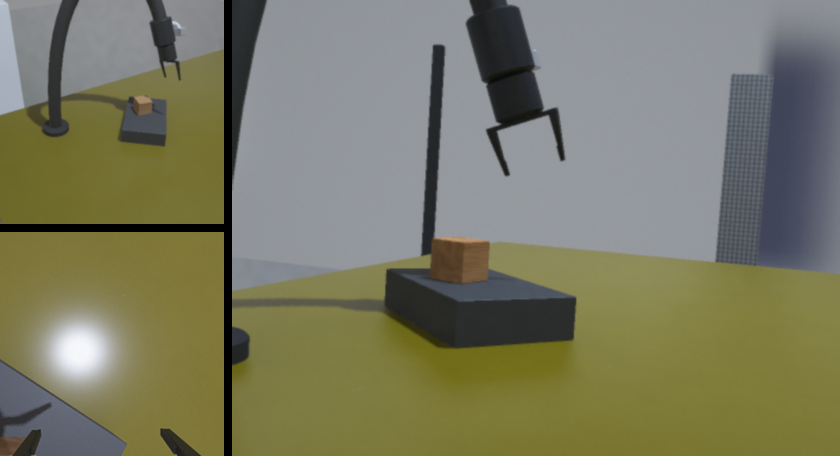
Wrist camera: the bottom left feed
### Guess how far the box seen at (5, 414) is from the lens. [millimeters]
226

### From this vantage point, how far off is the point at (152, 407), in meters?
0.366

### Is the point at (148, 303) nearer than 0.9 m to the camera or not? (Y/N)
Y.

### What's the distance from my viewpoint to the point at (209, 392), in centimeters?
42.0

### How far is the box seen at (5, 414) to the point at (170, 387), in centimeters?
27.3

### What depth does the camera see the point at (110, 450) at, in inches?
10.9

